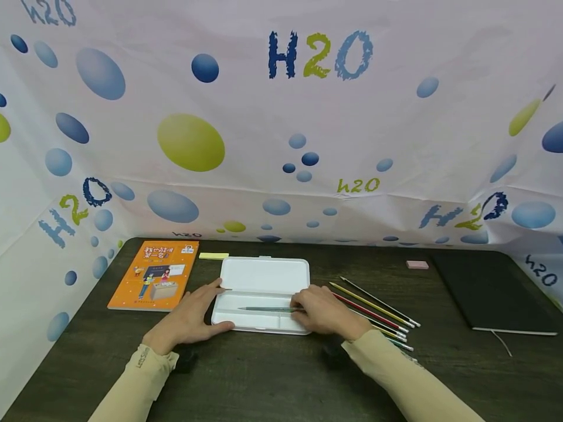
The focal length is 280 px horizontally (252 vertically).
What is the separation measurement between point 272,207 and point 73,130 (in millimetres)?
421

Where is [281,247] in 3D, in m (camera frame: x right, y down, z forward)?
(0.000, 0.110, 0.747)

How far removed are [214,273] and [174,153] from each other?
335mm

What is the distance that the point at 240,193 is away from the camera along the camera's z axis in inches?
22.25

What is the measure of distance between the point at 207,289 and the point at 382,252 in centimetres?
45.1

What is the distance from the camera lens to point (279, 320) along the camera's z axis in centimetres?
56.6

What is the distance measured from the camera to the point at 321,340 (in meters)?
0.535

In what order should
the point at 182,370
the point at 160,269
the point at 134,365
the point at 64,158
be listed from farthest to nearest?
the point at 160,269, the point at 64,158, the point at 182,370, the point at 134,365

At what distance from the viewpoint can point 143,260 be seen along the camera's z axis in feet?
2.193

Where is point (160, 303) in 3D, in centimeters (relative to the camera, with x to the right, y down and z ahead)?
(-26.3, 22.3, 57.1)

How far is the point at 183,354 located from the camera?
1.559 feet

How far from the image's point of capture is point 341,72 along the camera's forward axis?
1.265ft

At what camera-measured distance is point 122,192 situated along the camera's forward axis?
1.971ft

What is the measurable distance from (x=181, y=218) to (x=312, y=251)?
1.151 ft

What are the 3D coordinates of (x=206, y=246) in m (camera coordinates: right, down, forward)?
(-0.203, 0.107, 0.730)

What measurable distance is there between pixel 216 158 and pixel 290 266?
317mm

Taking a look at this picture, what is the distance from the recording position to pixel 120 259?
2.231ft

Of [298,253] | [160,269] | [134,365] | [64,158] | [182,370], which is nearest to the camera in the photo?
[134,365]

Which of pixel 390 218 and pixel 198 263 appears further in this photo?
pixel 198 263

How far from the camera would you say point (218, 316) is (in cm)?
56.1

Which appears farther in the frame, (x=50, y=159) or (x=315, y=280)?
(x=315, y=280)

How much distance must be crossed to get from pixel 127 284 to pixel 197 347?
24.2cm

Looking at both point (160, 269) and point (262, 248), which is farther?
point (262, 248)
